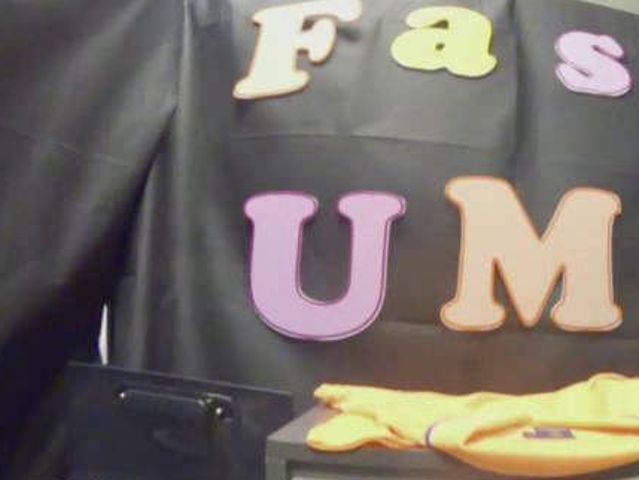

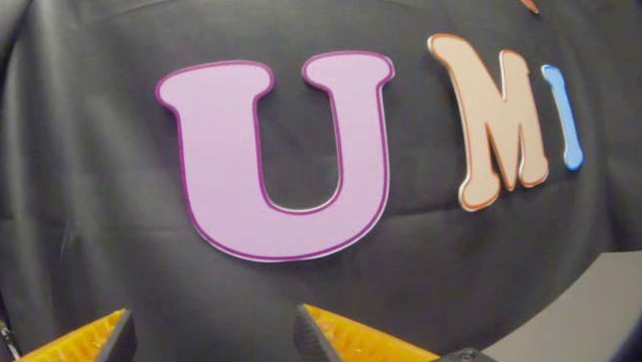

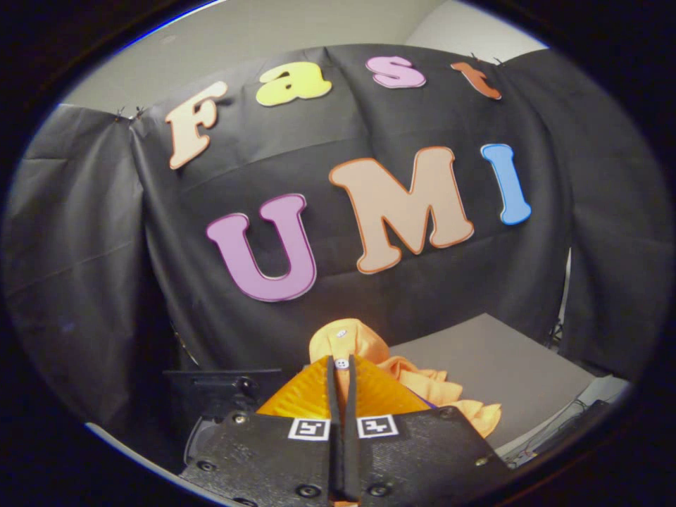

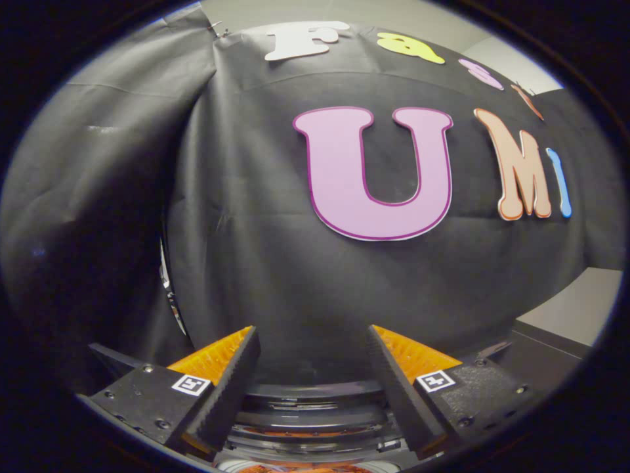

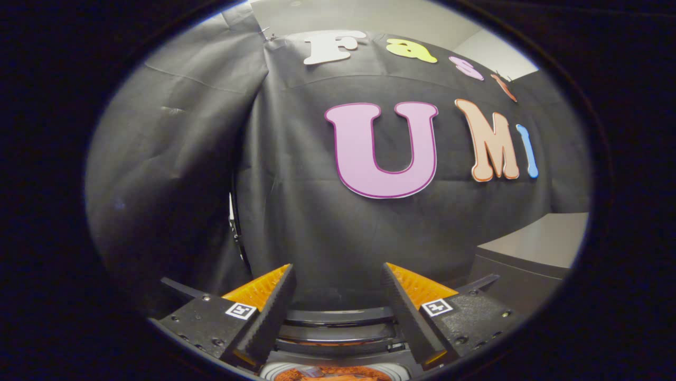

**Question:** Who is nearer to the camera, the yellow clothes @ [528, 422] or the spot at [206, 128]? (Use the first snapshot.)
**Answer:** It looks like the yellow clothes @ [528, 422] is nearer.

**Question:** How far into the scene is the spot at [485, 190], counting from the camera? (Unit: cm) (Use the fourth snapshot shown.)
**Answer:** The spot at [485, 190] sits about 32.3 cm away.

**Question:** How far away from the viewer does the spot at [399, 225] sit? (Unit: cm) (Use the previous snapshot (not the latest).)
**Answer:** 35.2 cm, roughly.

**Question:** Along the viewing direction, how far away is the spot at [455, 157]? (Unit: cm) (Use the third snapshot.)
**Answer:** The depth is 50.1 cm.

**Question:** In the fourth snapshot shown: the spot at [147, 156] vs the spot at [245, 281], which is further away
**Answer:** I'd go with the spot at [245, 281].

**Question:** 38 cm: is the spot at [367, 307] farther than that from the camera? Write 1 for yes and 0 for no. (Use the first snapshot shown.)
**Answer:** 1

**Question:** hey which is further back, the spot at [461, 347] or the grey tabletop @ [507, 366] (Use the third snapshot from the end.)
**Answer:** The spot at [461, 347], by depth.

